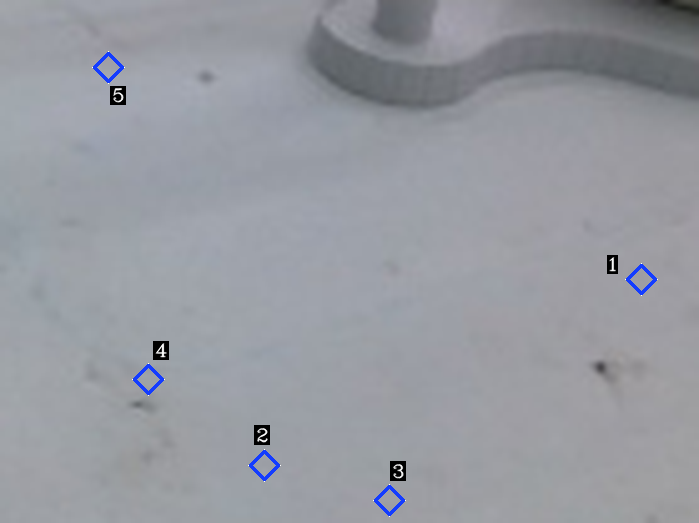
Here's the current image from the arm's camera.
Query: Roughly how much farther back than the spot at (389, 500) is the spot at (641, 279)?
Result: Around 3 inches.
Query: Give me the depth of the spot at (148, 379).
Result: Around 10 inches.
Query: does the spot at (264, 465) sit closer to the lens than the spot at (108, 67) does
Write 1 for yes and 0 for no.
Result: 1
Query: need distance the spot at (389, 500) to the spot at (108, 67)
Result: Around 7 inches.
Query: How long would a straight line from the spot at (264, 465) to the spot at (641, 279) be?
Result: Around 5 inches.
